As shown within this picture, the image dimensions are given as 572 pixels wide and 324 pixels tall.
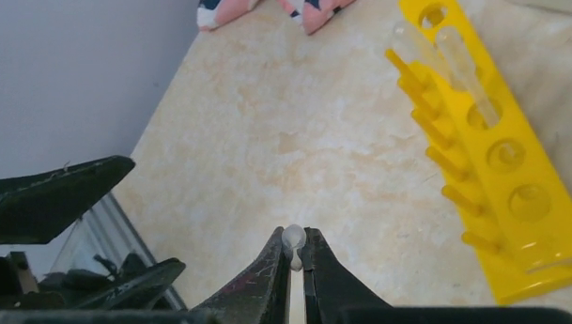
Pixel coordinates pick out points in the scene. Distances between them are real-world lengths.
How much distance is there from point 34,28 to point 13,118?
0.140 meters

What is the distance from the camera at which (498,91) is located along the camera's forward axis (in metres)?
0.250

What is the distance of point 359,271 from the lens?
372 mm

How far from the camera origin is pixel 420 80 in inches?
14.66

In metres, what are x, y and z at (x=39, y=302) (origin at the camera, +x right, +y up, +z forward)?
(-0.128, -0.074, 0.215)

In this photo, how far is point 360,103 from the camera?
436mm

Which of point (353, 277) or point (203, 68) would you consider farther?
point (203, 68)

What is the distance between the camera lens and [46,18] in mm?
615

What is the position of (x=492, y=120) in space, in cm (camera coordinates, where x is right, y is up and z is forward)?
(13.0, 2.6, 24.8)

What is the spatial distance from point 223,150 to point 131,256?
217 millimetres

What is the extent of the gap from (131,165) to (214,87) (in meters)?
0.418

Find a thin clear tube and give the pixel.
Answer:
[293,232]

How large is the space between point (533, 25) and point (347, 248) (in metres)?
0.258

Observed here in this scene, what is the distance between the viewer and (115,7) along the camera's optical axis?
2.169ft

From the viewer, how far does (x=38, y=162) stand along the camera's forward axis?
2.257 ft

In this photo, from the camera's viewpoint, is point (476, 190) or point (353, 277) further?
point (476, 190)

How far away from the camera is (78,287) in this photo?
449 millimetres

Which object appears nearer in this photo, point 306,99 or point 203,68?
point 306,99
